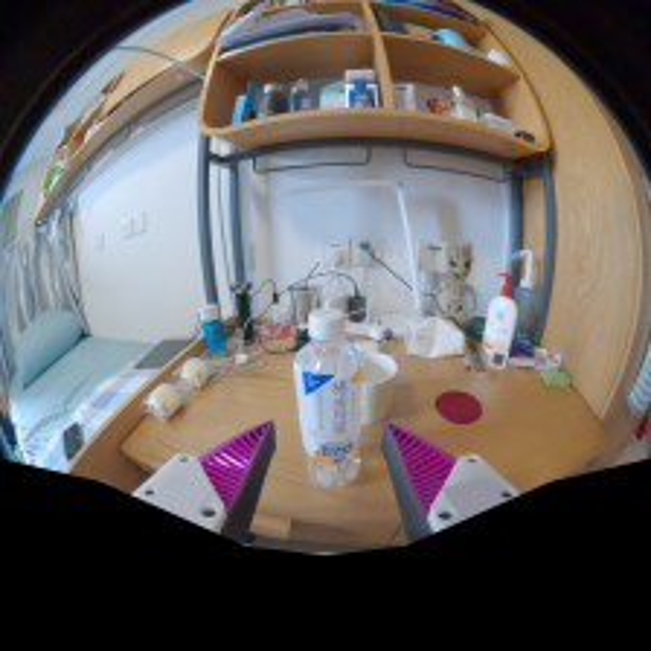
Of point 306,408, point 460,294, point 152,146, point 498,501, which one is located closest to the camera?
point 498,501

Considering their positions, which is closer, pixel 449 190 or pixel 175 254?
pixel 449 190

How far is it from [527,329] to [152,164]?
1.383 meters

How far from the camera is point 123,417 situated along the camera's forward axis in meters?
0.304

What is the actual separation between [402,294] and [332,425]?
575 mm

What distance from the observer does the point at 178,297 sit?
85.0 cm

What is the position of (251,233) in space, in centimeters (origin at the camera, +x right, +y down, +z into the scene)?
(-23.1, -27.5, 71.7)

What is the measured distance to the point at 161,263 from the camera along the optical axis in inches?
31.79

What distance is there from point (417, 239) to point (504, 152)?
0.376 metres

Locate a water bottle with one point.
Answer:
[329,402]

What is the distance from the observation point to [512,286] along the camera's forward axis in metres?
0.611

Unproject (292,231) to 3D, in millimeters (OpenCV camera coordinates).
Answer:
(-102, -269, 697)

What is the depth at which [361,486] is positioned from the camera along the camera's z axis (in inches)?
10.10

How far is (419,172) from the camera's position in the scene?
1.930ft

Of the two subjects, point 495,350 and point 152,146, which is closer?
point 495,350

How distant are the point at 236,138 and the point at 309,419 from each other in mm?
561

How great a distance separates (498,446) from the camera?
0.274m

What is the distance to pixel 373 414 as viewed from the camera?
1.143 feet
